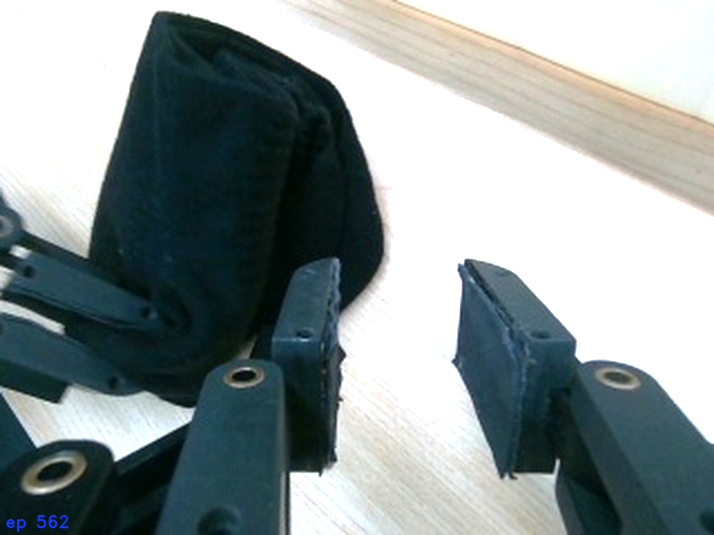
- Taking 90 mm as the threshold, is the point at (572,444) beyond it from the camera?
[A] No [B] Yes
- A
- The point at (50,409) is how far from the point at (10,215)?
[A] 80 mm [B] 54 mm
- A
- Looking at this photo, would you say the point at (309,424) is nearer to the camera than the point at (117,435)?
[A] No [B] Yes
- B
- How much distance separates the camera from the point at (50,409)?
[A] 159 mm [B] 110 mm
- A
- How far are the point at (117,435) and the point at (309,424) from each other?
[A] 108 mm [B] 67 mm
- A
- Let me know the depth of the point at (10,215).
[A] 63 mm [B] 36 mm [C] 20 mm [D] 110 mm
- D
